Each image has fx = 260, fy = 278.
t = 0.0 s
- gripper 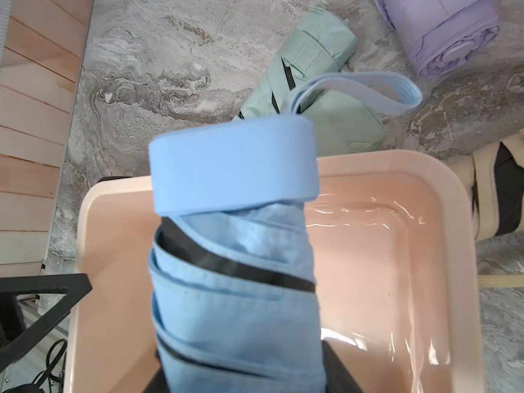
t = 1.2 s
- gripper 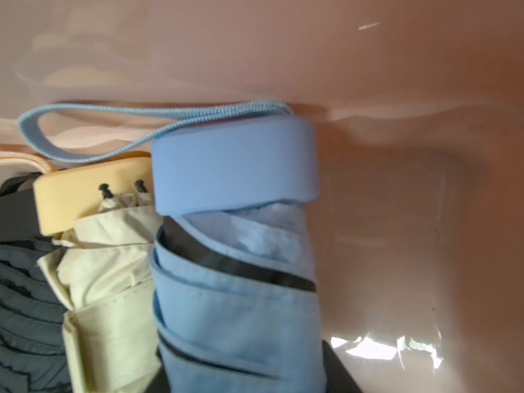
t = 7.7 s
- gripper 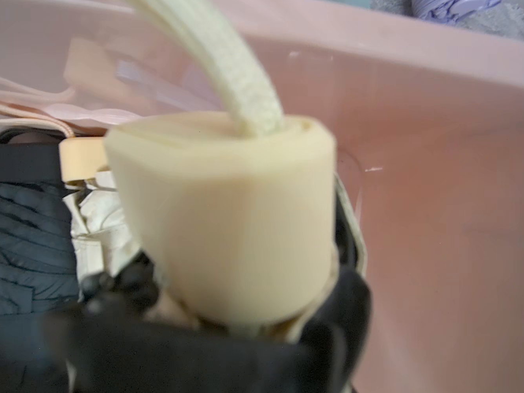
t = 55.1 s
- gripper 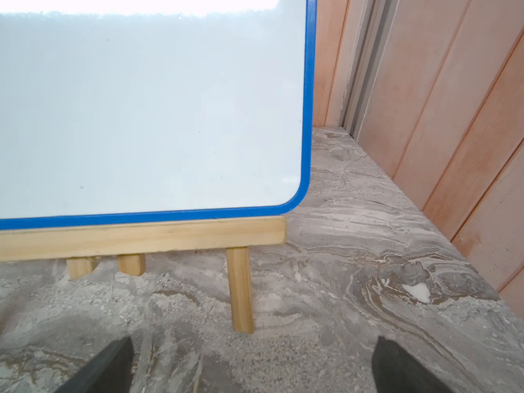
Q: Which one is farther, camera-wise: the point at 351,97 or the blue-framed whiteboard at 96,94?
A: the point at 351,97
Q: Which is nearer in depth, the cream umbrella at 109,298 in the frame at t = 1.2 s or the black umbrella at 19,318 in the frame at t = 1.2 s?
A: the cream umbrella
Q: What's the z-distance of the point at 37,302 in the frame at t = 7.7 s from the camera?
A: ~14.9 cm
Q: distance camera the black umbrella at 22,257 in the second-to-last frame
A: ~14.6 cm
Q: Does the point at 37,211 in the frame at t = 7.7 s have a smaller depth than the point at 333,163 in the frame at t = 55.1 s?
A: yes
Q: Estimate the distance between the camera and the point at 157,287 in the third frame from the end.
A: ~6.4 cm
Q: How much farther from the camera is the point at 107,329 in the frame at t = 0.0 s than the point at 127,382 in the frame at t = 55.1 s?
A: 17.1 cm
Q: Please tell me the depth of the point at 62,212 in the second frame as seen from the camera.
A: ~9.7 cm
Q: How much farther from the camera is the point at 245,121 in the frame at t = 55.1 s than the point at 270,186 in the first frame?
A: 8.8 cm
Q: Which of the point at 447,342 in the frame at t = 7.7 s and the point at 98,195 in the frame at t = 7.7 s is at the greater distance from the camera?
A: the point at 98,195 in the frame at t = 7.7 s
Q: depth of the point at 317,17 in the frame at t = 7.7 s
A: ~7.6 cm
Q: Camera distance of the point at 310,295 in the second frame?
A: ~6.5 cm
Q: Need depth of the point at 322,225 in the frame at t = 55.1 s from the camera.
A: ~28.8 cm
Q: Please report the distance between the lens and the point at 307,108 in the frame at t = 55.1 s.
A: ~15.4 cm
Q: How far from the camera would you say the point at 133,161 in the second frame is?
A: ~10.0 cm
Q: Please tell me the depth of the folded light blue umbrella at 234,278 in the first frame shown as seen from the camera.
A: ~6.2 cm
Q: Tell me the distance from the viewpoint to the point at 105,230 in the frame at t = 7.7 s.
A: ~14.8 cm
